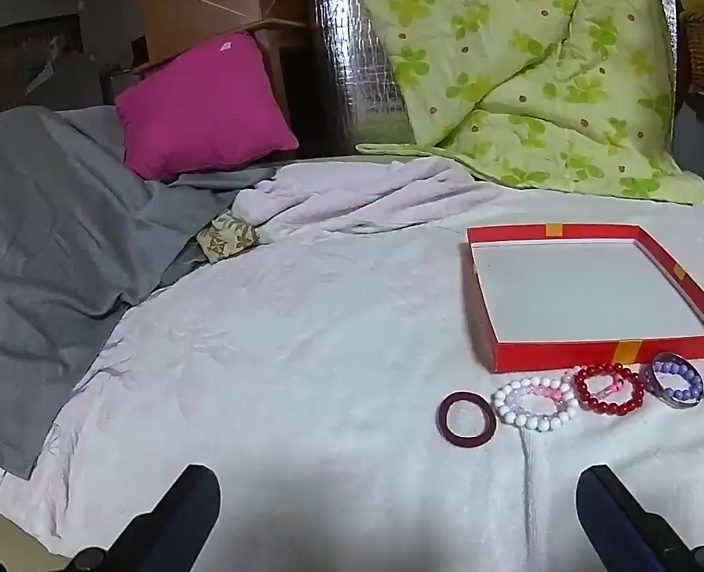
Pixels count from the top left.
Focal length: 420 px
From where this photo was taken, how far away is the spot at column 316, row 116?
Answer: 120.4 cm
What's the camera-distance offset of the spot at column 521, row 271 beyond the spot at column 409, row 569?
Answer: 26.6 cm
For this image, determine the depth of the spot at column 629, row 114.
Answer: 83.3 cm
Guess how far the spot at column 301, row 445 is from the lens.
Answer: 32.3 cm
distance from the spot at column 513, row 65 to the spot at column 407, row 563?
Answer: 107.3 cm
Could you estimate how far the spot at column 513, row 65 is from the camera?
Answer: 90.5 cm
